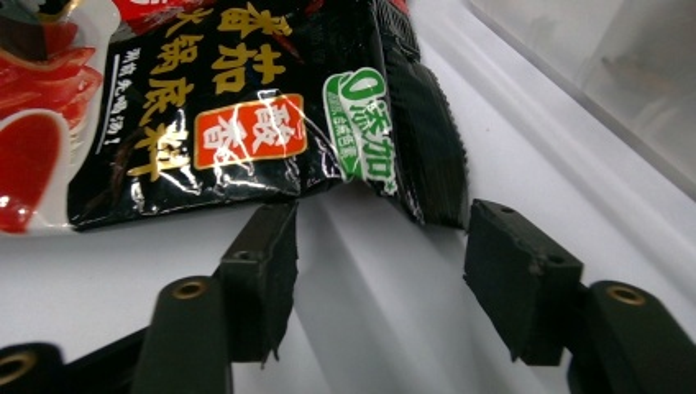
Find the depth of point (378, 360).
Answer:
Approx. 9.9 cm
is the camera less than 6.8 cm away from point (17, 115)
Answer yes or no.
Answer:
No
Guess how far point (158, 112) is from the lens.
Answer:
Approx. 11.2 cm
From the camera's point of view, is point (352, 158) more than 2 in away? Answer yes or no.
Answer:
Yes
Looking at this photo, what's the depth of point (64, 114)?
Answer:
Approx. 11.6 cm
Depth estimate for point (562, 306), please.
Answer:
Approx. 6.4 cm
